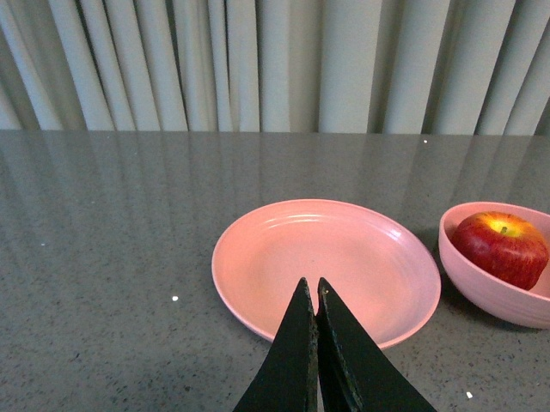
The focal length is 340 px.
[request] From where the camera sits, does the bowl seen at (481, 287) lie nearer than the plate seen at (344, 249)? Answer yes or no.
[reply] Yes
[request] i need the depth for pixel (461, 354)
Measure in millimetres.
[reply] 253 mm
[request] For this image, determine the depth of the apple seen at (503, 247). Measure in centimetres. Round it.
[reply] 27 cm
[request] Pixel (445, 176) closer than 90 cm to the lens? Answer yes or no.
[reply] Yes
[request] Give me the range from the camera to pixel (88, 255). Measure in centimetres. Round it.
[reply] 35 cm
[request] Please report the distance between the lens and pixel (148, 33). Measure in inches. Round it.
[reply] 22 in
